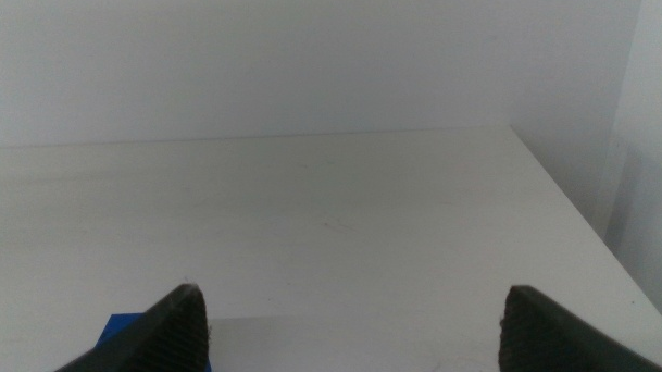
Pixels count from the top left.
Q1. If you measured from the camera, would the surface at column 439, row 355 or the surface at column 35, row 238 be closer?
A1. The surface at column 439, row 355

Q2. does the camera sit more than 30 cm from the surface at column 27, row 223
A2. Yep

Q3. Need depth of the surface at column 132, row 24 from the camera. Roughly is fine.
A3. Approximately 60 cm

Q4. How much farther into the scene does the surface at column 470, row 53 lie than the surface at column 400, row 187? Roughly is fine.
A4. Approximately 8 cm

Q5. Can you tell how far the surface at column 411, row 113 is from the camera? Roughly is fine.
A5. Approximately 66 cm

Q6. What is the true 3D distance from the surface at column 27, row 223 to the surface at column 411, row 113? Roughly is fine.
A6. Approximately 46 cm

